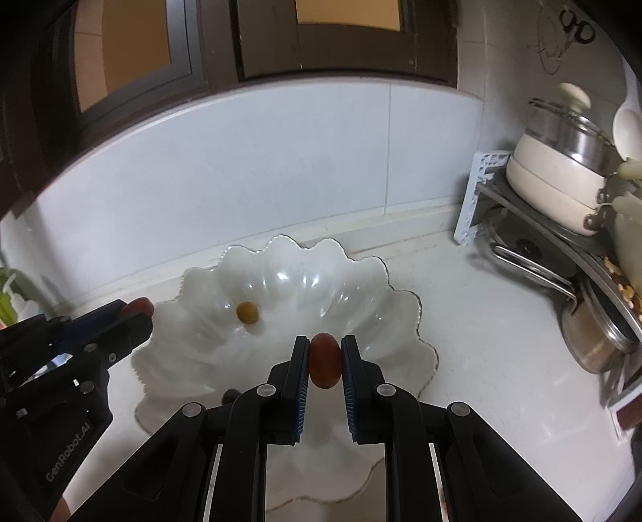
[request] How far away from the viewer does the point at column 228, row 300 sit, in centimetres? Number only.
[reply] 28.3
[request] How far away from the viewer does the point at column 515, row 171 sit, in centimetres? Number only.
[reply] 23.3
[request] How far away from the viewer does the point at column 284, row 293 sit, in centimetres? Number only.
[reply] 29.8
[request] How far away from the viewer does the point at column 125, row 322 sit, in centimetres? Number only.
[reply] 9.8
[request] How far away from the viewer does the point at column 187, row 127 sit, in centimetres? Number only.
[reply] 19.9
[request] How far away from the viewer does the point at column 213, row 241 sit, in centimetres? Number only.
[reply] 30.6
